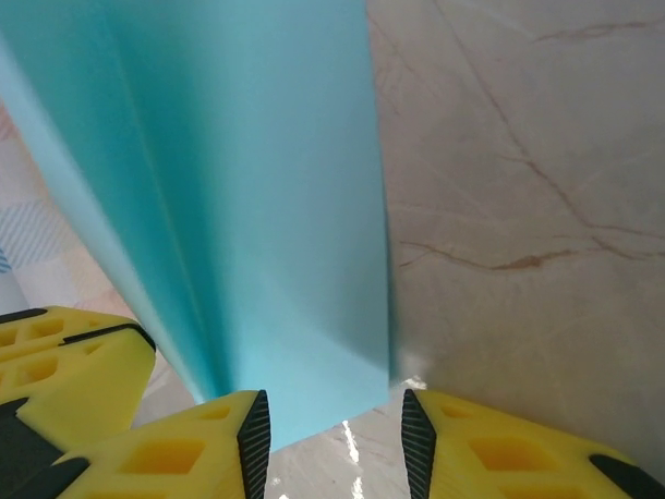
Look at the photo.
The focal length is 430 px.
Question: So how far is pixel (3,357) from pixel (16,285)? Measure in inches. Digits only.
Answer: 23.3

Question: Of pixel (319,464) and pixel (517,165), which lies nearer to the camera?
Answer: pixel (517,165)

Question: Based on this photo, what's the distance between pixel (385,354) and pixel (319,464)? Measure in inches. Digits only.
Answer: 2.7

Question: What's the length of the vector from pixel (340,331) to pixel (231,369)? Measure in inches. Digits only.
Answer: 2.1

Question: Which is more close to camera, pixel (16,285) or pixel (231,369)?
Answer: pixel (231,369)

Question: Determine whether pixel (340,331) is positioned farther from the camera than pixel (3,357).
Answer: No

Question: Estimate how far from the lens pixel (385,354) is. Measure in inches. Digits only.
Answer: 3.8

